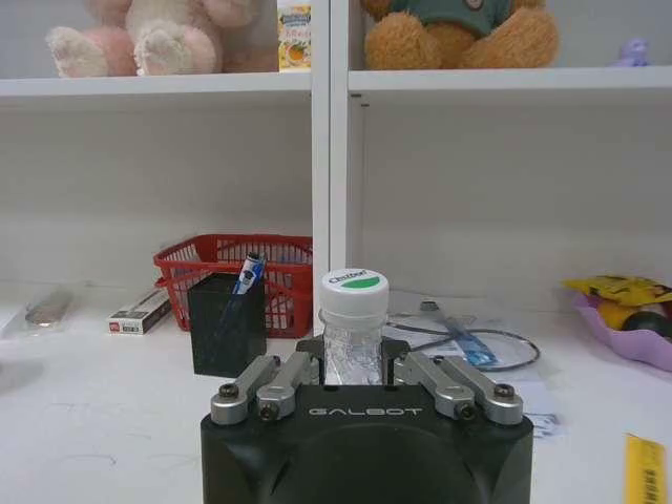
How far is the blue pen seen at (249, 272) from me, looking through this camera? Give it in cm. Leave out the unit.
47.2

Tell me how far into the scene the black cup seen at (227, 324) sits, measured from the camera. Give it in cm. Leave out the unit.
47.9

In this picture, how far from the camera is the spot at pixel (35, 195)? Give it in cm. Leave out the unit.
77.5

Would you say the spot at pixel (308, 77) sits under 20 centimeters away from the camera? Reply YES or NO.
NO

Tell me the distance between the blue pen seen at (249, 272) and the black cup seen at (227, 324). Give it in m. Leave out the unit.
0.068

